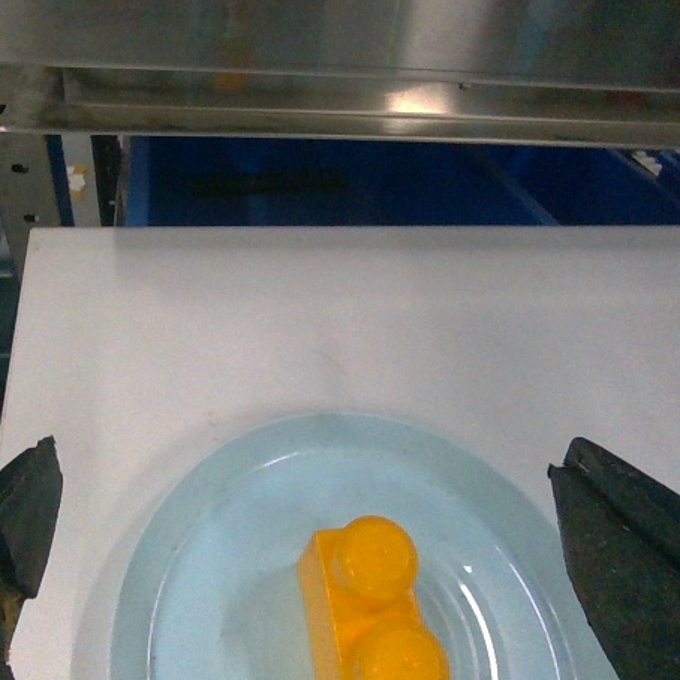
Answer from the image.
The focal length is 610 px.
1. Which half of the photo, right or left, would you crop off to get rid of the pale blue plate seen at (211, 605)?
left
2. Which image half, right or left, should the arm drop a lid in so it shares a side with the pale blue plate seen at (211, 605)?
left
